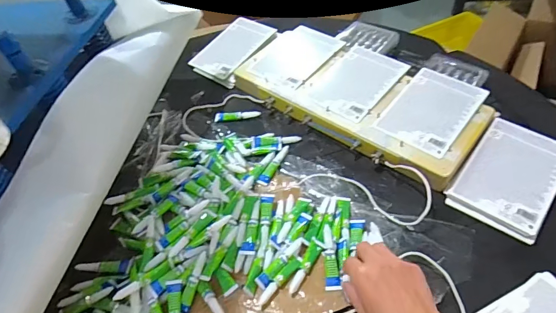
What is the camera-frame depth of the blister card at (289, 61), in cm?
74.6
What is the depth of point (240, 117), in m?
0.699
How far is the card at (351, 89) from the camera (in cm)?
67.9
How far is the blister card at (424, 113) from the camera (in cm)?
61.8
